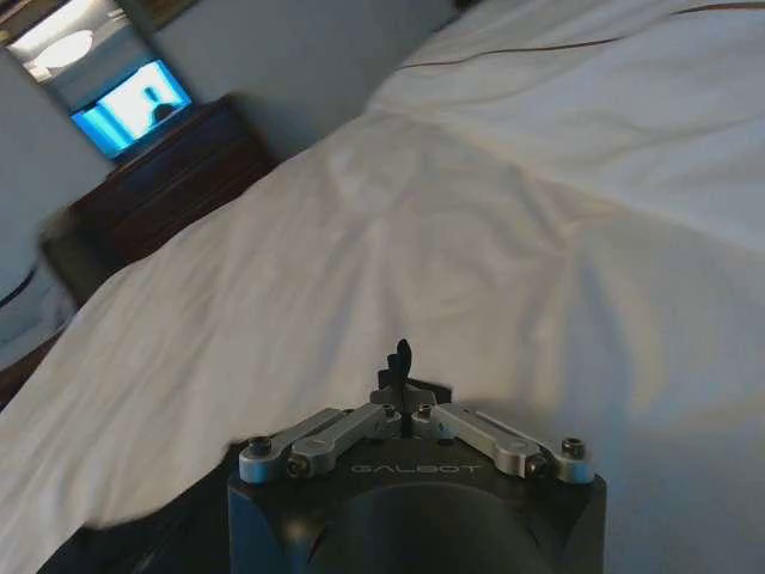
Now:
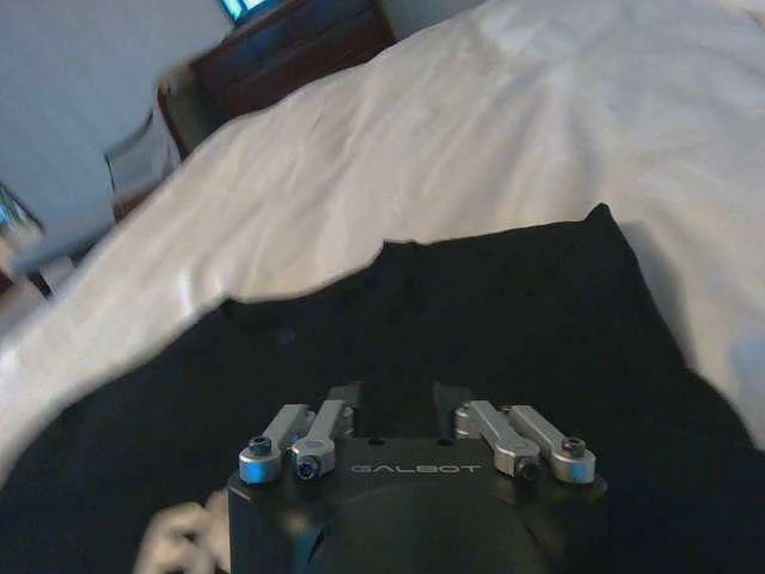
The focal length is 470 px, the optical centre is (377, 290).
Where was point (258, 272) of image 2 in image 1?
[121, 484]
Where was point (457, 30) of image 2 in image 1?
[310, 167]
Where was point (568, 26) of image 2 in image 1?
[385, 178]
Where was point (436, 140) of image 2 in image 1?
[282, 307]
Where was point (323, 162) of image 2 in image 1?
[190, 331]
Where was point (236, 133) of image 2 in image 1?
[117, 289]
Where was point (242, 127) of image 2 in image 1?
[123, 281]
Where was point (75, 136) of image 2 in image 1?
out of view
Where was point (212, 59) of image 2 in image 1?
[94, 202]
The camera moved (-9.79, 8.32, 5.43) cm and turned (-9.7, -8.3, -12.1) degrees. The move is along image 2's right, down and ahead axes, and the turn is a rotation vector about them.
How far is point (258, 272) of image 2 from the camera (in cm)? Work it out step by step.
In image 1: (121, 484)
Lens distortion: small
With the camera's turn undone = (121, 484) rotated by (9.7, 8.3, 12.1) degrees = (189, 343)
Parallax in y = 343 - 272 = 71 px
Pixels from centre = 343 - 290 = 53 px
Depth = (focal length × move down - pixels from centre × move ahead) / parallax = (470 × 8.32 - 53 × 5.43) / 71 = (3910.4 - 287.79) / 71 = 3622.61 / 71 = 51.0 cm
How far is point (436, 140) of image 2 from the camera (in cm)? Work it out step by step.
In image 1: (282, 307)
Lens distortion: small
With the camera's turn undone = (282, 307) rotated by (9.7, 8.3, 12.1) degrees = (357, 215)
Parallax in x = 357 - 436 = -79 px
Pixels from centre = 357 - 377 = -20 px
Depth = (focal length × move right - pixels from centre × move ahead) / parallax = (470 × (-9.79) - (-20) × 5.43) / (-79) = (-4601.3 - (-108.6)) / (-79) = -4492.7 / (-79) = 56.9 cm
